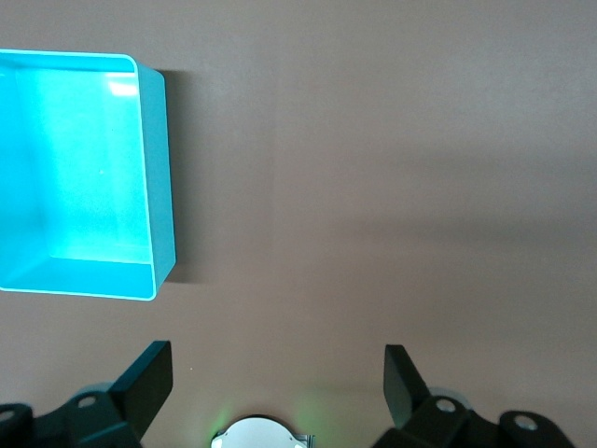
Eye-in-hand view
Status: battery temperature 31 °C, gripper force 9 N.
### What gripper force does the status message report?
9 N

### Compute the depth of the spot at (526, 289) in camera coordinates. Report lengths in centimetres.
58.8 centimeters

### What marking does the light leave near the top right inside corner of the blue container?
It leaves a small, pale, shiny patch of glare.

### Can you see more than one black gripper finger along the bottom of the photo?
Yes, two of them.

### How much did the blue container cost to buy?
The photo can't tell me what the container cost.

